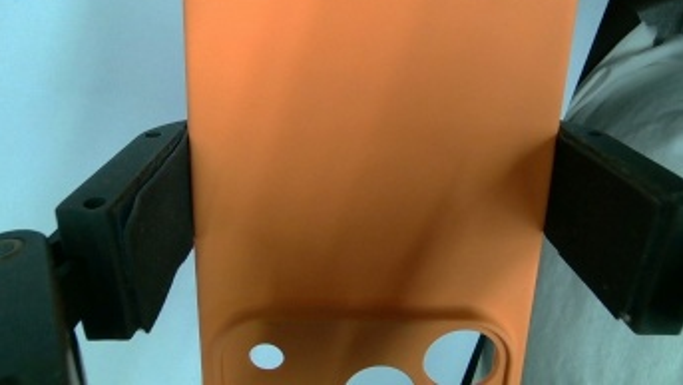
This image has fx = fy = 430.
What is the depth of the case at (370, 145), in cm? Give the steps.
Actual span: about 7.0 cm
Endpoints: (192, 145), (552, 145)
Span in pixels = 552 - 192 = 360 px
Distance = focal length * actual span / span in pixels = 430 * 7.0 / 360 = 8.4 cm
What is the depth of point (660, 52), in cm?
32.4
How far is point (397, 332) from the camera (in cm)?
9.3
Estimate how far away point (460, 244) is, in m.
0.088
